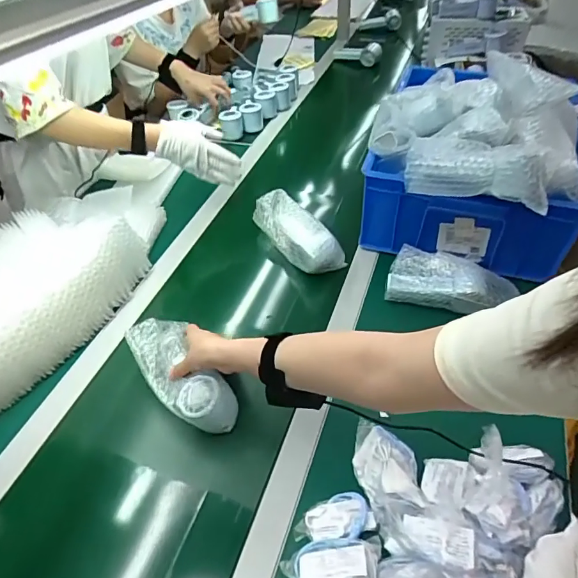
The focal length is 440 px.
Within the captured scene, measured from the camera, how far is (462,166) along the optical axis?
608 mm

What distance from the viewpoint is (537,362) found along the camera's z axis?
0.652 ft

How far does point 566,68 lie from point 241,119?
0.97 m

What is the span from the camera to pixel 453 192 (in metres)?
0.64

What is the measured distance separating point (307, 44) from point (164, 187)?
0.93 meters

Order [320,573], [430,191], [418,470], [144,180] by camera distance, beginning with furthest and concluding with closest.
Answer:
1. [144,180]
2. [430,191]
3. [418,470]
4. [320,573]

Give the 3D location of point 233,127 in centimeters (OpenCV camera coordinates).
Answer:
(-13.9, -40.2, 110.4)

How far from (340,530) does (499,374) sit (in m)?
0.31

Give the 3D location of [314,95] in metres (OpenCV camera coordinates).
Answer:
(0.074, -0.564, 1.294)

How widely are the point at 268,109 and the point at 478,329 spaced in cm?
101.5

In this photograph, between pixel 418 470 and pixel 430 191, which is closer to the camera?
pixel 418 470

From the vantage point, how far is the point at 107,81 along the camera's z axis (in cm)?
103.4

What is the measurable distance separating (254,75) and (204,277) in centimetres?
64.6

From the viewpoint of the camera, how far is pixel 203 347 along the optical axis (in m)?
0.55

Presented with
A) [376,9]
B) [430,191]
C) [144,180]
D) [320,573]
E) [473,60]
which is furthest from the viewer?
[376,9]

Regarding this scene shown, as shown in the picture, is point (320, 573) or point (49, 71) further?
point (49, 71)

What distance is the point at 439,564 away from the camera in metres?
0.43

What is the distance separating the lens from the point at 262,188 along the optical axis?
1.39 meters

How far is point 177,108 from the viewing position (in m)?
1.15

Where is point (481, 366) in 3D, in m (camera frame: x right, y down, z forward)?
(0.126, 0.050, 0.291)

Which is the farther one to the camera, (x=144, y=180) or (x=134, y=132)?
(x=144, y=180)

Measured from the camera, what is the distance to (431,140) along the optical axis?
674mm

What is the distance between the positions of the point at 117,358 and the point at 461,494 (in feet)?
1.63
